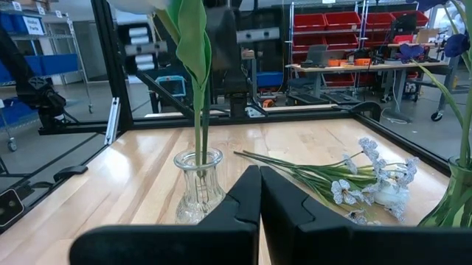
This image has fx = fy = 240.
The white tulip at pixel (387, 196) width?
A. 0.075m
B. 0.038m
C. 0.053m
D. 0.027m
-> D. 0.027m
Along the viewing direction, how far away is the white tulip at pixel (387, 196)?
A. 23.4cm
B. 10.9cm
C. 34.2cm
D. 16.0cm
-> C. 34.2cm
